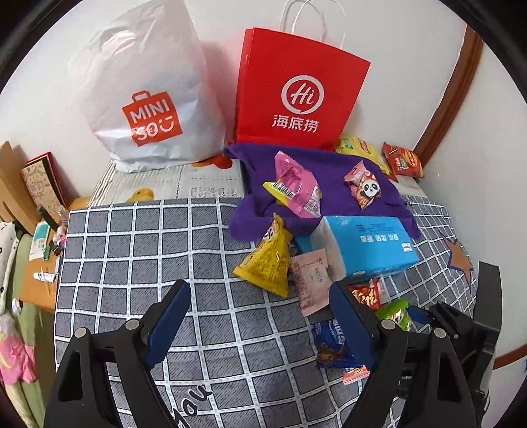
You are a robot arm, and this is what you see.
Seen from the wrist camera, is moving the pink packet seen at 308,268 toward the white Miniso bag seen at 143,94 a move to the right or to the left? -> left
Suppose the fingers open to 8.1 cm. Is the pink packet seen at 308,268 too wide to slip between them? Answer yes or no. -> no
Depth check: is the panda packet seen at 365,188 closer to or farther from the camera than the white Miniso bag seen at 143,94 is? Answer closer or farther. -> farther
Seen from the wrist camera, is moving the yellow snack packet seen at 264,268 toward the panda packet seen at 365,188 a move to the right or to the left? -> right
